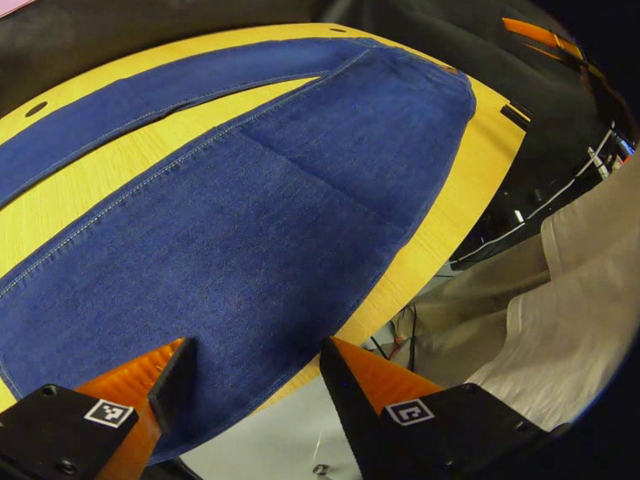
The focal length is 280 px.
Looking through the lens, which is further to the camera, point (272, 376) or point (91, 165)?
point (91, 165)

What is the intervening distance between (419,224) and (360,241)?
0.060 meters

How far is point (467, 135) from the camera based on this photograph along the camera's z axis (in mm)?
314

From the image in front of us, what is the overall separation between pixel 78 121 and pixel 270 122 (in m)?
0.253

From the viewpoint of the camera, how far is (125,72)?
0.322 m

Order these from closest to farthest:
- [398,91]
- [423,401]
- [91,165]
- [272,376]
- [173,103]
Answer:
[423,401] < [272,376] < [91,165] < [173,103] < [398,91]

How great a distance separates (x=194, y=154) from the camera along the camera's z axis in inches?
7.71

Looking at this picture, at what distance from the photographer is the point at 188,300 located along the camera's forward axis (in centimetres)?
13.8

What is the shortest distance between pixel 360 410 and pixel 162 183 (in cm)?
20.4

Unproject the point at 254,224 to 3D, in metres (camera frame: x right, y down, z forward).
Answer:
(-0.043, -0.012, 0.173)

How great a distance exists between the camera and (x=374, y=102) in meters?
0.286

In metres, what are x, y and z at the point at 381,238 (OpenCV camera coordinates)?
(0.045, -0.001, 0.191)

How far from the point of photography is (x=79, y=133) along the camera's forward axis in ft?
0.626

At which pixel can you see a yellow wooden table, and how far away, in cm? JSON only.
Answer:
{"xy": [70, 190], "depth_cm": 15.6}

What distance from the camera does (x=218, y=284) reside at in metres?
0.148

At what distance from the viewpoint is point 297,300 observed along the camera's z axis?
154mm

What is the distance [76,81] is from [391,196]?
67.2cm

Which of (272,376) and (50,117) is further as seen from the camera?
(50,117)
